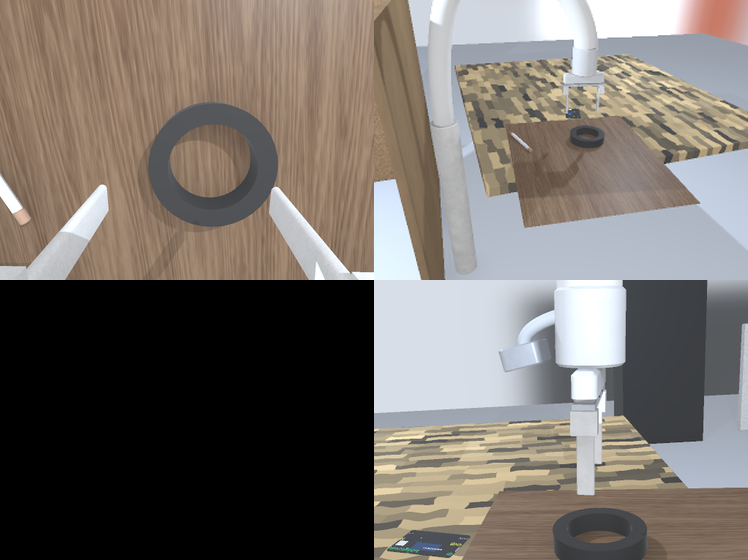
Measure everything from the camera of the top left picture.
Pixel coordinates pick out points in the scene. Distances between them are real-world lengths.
straight-line distance the spot at column 207, row 110 to the spot at column 10, row 218: 22.4cm
straight-line distance the spot at column 121, row 275 to the spot at column 126, row 244: 3.8cm
straight-line distance the spot at column 361, row 25 to the spot at column 78, row 96: 24.9cm
